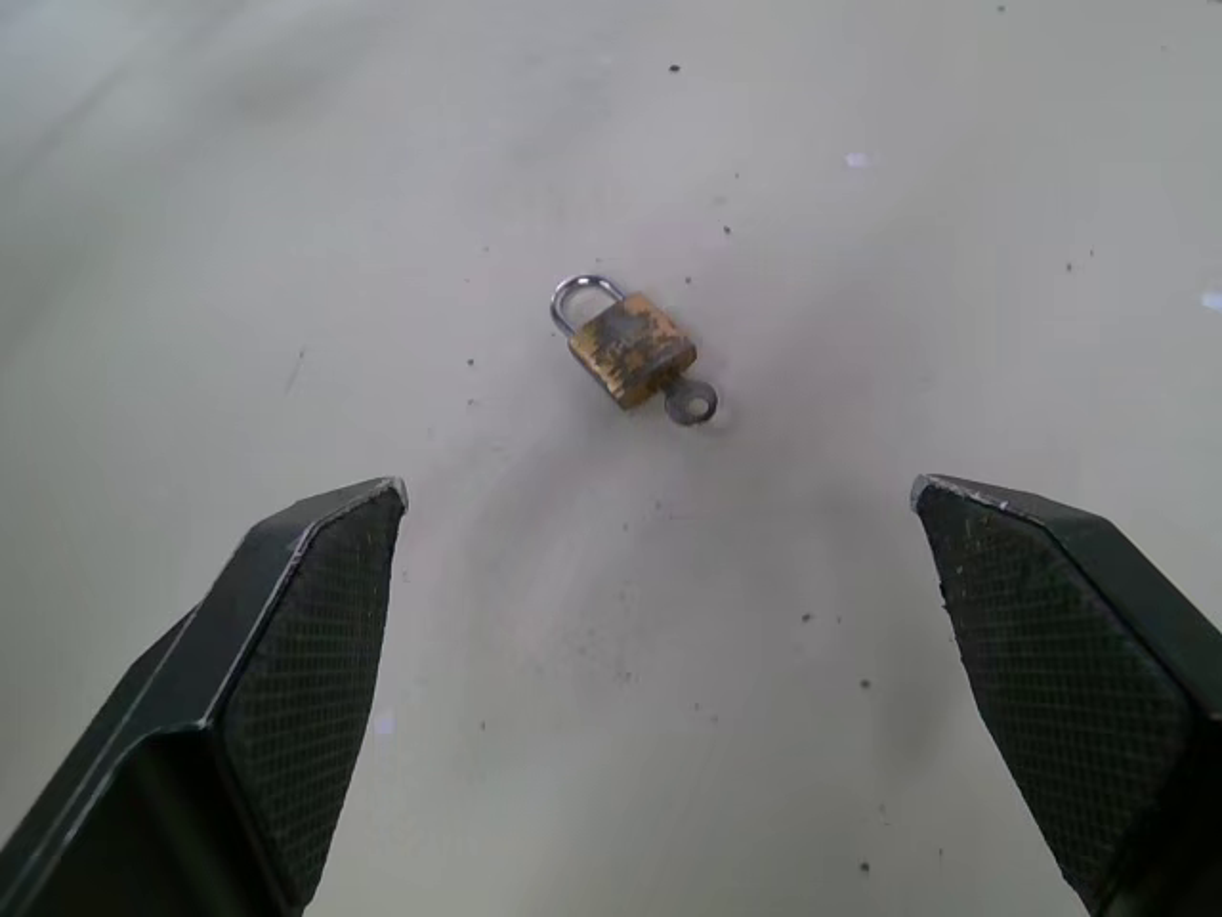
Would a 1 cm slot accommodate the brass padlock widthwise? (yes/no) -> no
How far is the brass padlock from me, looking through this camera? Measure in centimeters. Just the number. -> 17.9
